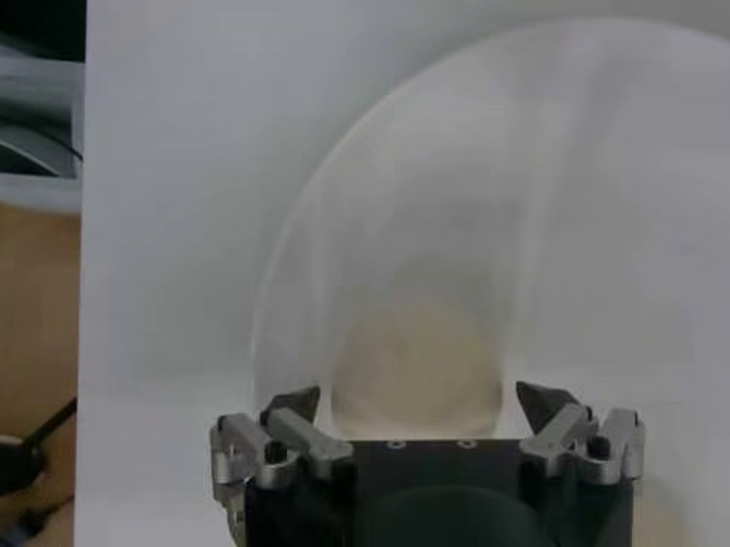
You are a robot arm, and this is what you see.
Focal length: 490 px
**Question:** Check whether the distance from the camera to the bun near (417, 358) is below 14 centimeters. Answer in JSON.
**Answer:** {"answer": false}

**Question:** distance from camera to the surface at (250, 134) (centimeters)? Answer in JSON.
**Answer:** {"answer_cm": 23.3}

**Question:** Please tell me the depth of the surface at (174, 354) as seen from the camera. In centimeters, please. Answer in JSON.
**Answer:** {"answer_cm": 24.1}

